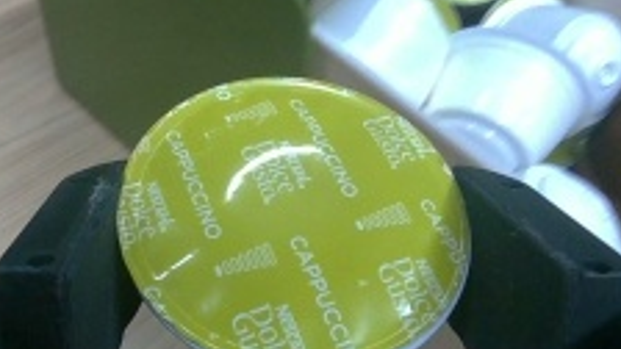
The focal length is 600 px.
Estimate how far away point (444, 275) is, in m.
0.089
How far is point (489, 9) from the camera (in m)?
0.214
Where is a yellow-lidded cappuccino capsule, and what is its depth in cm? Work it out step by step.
Pixel: (295, 225)
Edges: (119, 211), (467, 246)
Span in the image = sqrt((467 - 119)^2 + (246 - 211)^2) = 350 px
Real span: about 5.4 cm
Depth = focal length * real span / span in the image = 600 * 5.4 / 350 = 9.3 cm
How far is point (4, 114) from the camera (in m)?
0.277
